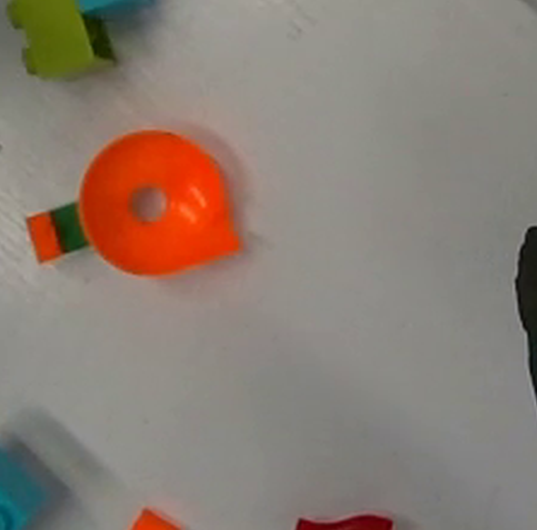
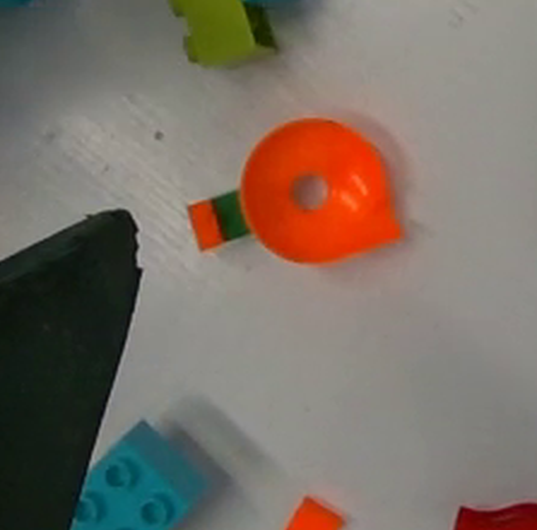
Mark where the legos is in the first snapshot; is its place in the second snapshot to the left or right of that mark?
Right
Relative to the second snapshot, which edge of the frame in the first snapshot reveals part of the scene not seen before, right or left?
Right
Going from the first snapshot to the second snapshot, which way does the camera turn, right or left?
Left
